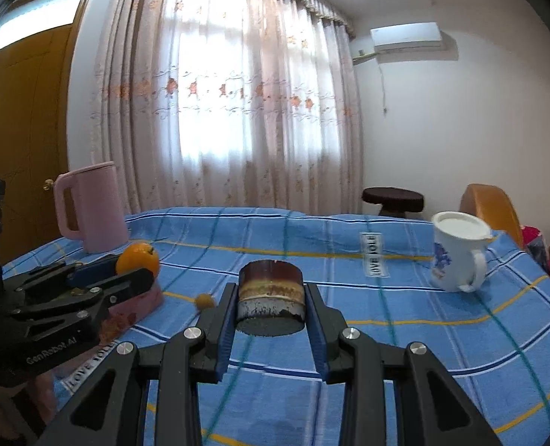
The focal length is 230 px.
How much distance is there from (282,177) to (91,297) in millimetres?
1583

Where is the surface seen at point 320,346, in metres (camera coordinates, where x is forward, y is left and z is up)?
(0.070, -0.016, -0.043)

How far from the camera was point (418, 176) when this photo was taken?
6.583 feet

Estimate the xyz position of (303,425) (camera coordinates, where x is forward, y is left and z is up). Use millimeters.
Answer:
(119, -22, -149)

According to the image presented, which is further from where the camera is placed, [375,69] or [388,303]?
[375,69]

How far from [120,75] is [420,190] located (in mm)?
2623

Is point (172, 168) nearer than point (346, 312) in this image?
No

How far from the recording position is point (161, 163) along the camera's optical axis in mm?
1083

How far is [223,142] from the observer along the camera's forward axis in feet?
4.347

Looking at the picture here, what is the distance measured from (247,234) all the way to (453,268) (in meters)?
0.364

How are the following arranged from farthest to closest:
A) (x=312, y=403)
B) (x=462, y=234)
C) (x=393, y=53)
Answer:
1. (x=393, y=53)
2. (x=462, y=234)
3. (x=312, y=403)

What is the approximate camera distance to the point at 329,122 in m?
1.961

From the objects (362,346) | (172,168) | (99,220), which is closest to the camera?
(362,346)

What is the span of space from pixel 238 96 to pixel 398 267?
1399 millimetres

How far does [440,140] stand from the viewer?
1734 millimetres

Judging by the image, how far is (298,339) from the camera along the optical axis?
214 mm

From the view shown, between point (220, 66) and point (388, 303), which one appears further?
point (220, 66)

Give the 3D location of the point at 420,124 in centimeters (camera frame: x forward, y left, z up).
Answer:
(183.8, -148.8, 101.1)

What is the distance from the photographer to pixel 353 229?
389 millimetres

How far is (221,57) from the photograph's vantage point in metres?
1.156

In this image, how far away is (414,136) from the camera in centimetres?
192.5

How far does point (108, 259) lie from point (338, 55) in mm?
2560

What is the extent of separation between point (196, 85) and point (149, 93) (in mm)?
288
